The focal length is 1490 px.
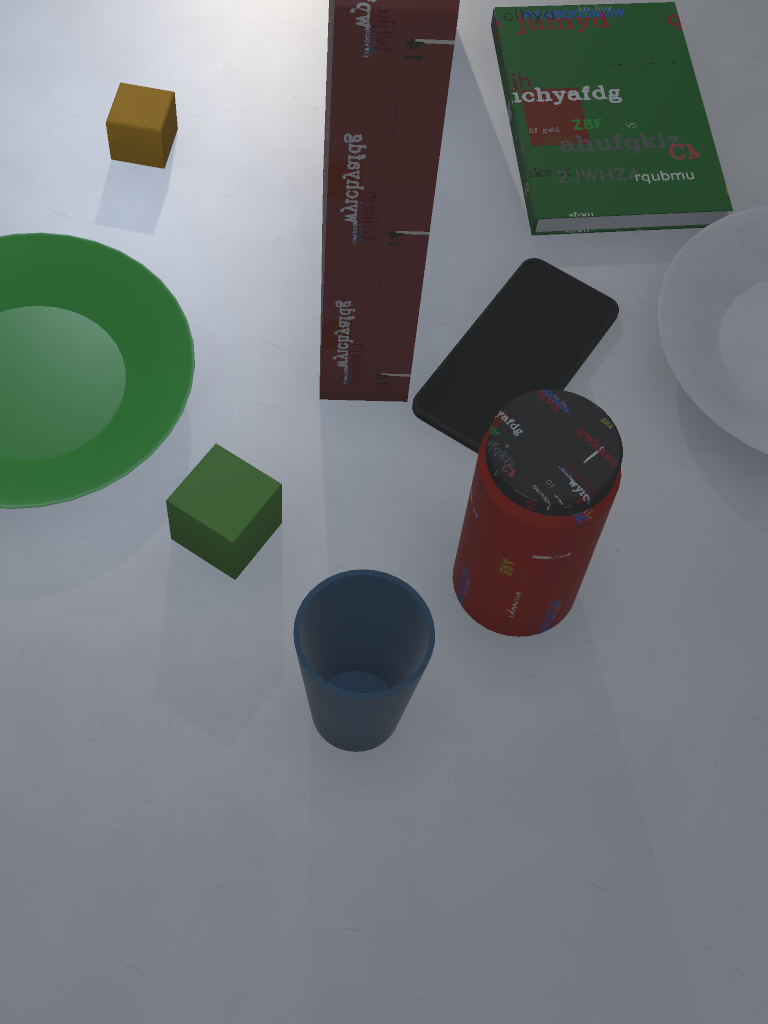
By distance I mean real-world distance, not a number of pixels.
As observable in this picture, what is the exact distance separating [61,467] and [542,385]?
29.0cm

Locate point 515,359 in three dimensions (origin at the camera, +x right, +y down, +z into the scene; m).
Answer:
(0.080, -0.093, 0.912)

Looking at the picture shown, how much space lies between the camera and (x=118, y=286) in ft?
3.00

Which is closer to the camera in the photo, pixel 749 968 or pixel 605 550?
pixel 749 968

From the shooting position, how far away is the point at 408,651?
761 mm

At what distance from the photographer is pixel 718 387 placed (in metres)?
0.91

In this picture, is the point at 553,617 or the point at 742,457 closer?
the point at 553,617

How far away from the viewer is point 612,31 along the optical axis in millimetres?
1043

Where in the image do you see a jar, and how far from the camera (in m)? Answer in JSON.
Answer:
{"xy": [536, 510], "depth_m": 0.708}

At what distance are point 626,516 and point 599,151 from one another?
26.7 cm

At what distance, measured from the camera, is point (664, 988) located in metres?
0.74

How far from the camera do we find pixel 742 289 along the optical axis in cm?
95.4

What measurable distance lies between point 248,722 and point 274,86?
462mm

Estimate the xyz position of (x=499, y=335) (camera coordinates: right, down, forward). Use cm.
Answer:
(7.1, -10.9, 92.0)

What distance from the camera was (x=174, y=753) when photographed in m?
0.79

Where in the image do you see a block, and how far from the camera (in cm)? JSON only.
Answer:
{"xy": [225, 511], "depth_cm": 80.7}

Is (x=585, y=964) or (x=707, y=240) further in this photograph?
(x=707, y=240)

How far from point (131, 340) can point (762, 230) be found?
408mm

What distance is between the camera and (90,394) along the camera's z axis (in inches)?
34.92
